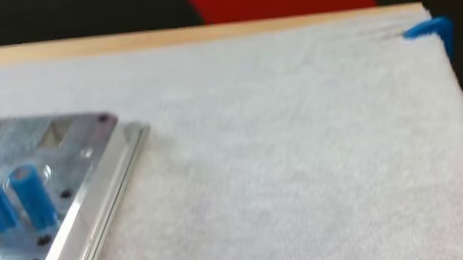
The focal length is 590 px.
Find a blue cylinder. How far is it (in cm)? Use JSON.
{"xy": [24, 181], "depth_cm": 40.6}
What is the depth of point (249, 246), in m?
0.466
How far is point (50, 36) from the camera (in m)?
1.110
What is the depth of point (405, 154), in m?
0.527
